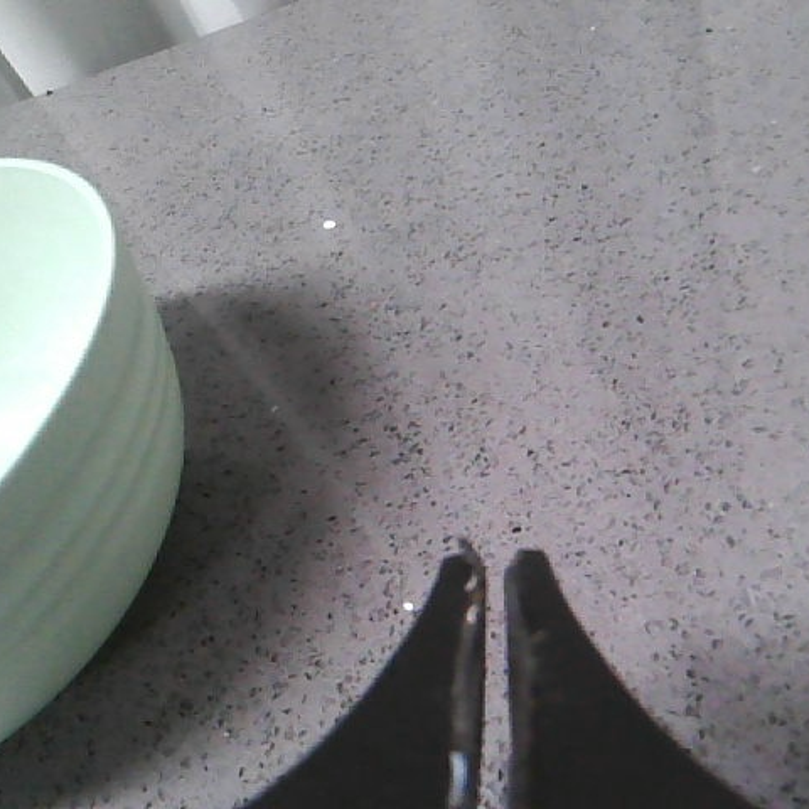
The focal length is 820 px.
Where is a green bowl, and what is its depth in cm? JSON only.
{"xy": [59, 400], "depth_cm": 17.2}
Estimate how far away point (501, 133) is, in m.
0.369
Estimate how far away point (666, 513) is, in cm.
22.5
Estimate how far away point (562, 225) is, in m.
0.317
